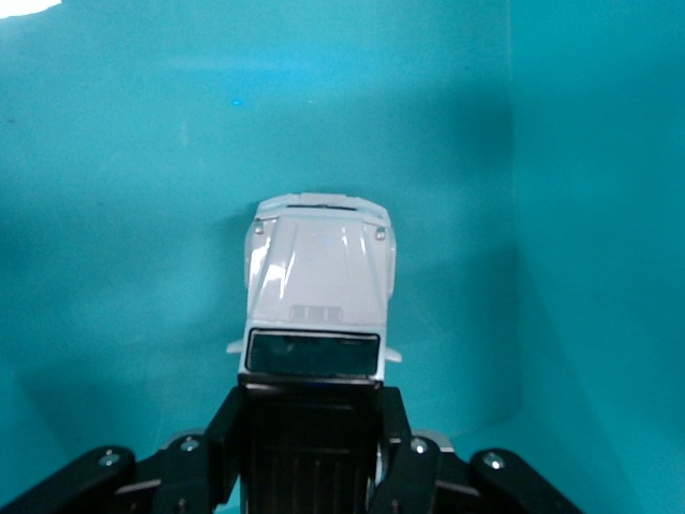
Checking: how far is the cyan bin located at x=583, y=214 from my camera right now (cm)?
15.4 cm
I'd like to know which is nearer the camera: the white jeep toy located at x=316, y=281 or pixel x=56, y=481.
pixel x=56, y=481
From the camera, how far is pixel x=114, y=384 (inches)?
7.1 in
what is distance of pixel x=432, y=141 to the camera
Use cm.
16.9 cm
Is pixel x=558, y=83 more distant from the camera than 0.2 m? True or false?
false
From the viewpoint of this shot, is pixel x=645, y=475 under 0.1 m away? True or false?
false
